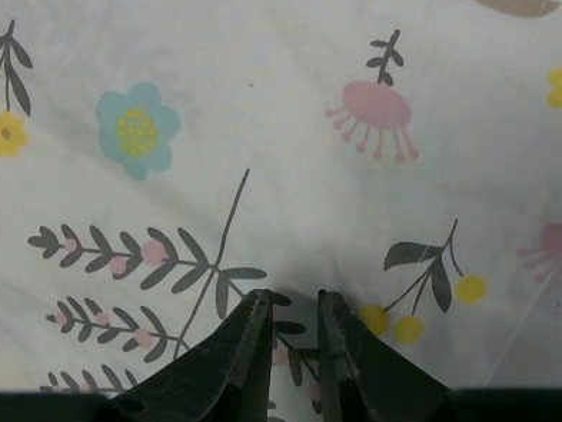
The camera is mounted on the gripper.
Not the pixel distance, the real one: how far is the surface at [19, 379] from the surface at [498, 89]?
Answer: 16.5 cm
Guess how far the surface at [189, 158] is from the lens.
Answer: 15.0 cm
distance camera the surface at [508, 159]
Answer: 12.6 cm
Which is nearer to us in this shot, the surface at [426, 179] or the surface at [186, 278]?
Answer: the surface at [426, 179]
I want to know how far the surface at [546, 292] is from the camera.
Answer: 12.8 cm
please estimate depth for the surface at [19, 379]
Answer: 18.1 cm
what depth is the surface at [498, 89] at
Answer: 12.4 cm
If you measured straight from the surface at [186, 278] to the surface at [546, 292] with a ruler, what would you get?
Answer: 9.2 cm
